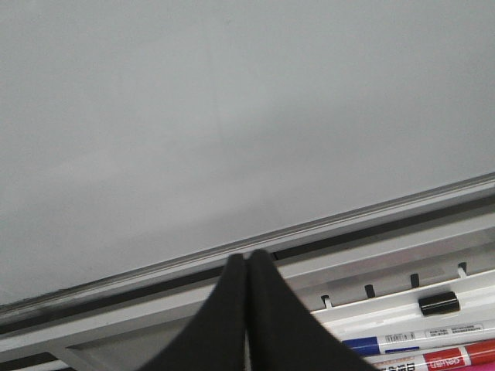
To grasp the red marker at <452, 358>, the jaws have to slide right.
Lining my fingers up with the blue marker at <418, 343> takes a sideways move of 14 centimetres to the right.
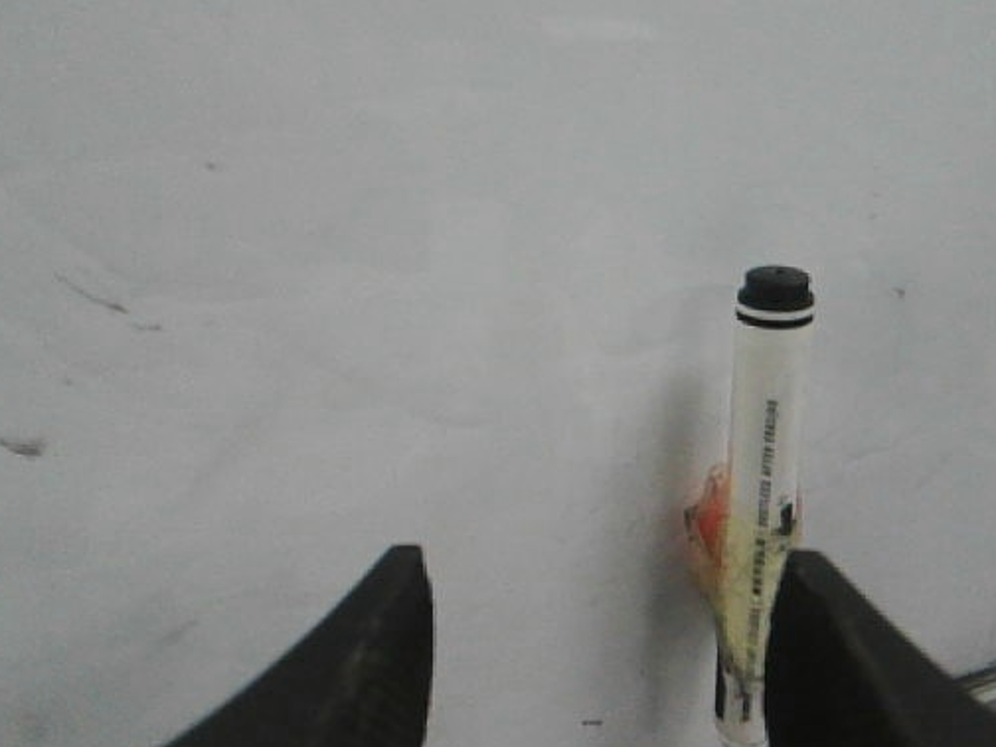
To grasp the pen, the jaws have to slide right.
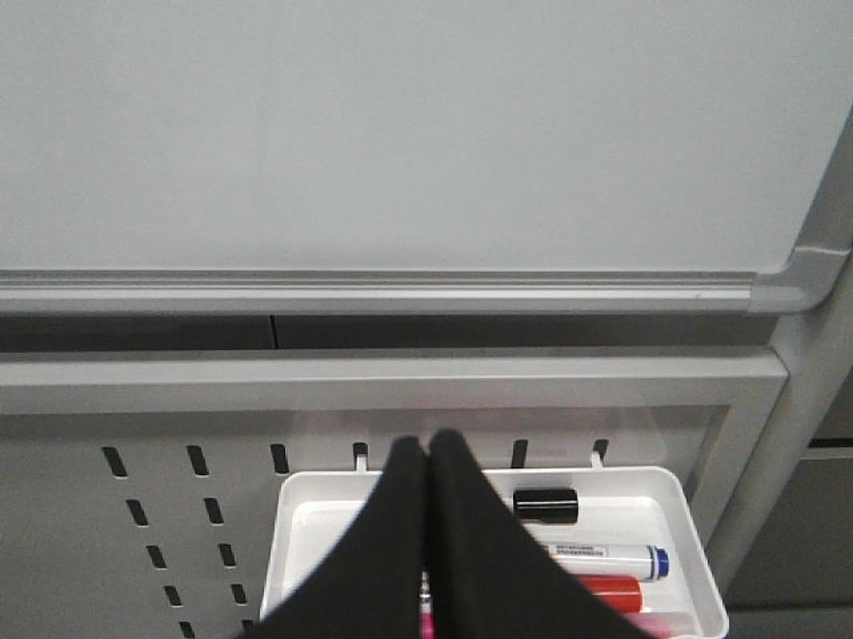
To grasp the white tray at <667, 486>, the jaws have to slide right.
